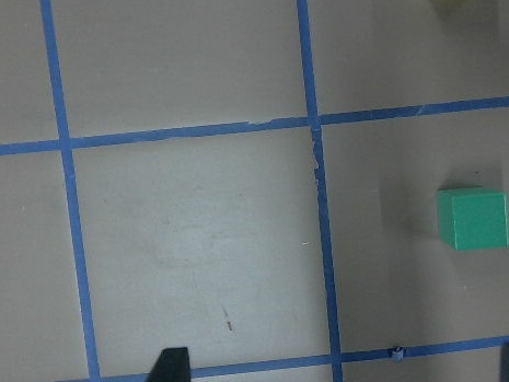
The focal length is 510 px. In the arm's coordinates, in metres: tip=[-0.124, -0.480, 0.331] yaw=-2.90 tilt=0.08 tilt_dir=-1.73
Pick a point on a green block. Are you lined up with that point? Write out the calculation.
Green block: at (472, 215)
Spot straight below the gripper: (306, 221)
Error right in the image ≈ 0.145 m
Error up in the image ≈ 0.008 m
Image right, in the arm's axes = (cos(yaw), sin(yaw)) = (cos(-2.90), sin(-2.90)) = (-0.971, -0.239)
Image up, in the arm's axes = (-sin(yaw), cos(yaw)) = (0.239, -0.971)
Move = error right × image right + error up × image up = 0.145 × (-0.971, -0.239) + 0.008 × (0.239, -0.971) = (-0.139, -0.042) m
Target = tip + move = (-0.124, -0.480) + (-0.139, -0.042) = (-0.263, -0.522) m
Distance to move = √((-0.139)² + (-0.042)²) = 0.145 m
Lined up (within 0.02 m)? 0.145 ≥ 0.02, so no
